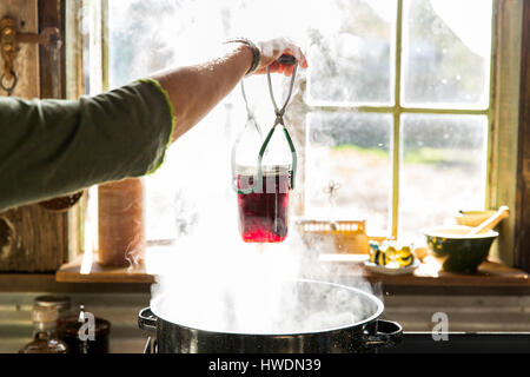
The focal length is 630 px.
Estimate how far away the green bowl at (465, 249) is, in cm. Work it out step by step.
Edges: (425, 231), (497, 237)
Physical span parallel to the image plane ≈ 21.2 cm
Span in the image = √((497 - 425)² + (237 - 231)²) = 72 px
Depth = focal length × physical span / span in the image = 630 × 21.2 / 72 = 185.5 cm
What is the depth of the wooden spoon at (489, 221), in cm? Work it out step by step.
Edges: (473, 234), (508, 206)
Physical span parallel to the image plane ≈ 13.3 cm
Span in the image = √((508 - 473)² + (234 - 206)²) = 45 px
Depth = focal length × physical span / span in the image = 630 × 13.3 / 45 = 186.2 cm
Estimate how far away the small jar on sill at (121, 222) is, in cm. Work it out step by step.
Edges: (122, 180), (121, 267)
Physical span parallel to the image plane ≈ 25.8 cm
Span in the image = √((122 - 121)² + (267 - 180)²) = 87 px
Depth = focal length × physical span / span in the image = 630 × 25.8 / 87 = 186.8 cm
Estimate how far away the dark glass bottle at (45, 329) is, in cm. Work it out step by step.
Edges: (19, 350), (67, 350)
Physical span parallel to the image plane ≈ 13.1 cm
Span in the image = 67 - 19 = 48 px
Depth = focal length × physical span / span in the image = 630 × 13.1 / 48 = 171.9 cm
